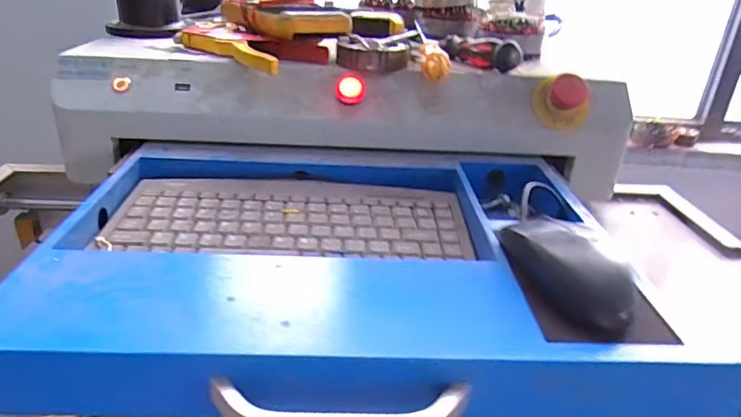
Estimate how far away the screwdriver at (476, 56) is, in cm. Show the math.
Edges: (441, 47), (523, 57)
True size across the view ≈ 9.3 cm
Size in pixels = √((523 − 441)² + (57 − 47)²) = 83 px
Focal length ≈ 520 px
Distance from the camera = focal length × true size ÷ size in pixels = 520 × 9.3 ÷ 83 = 58.3 cm
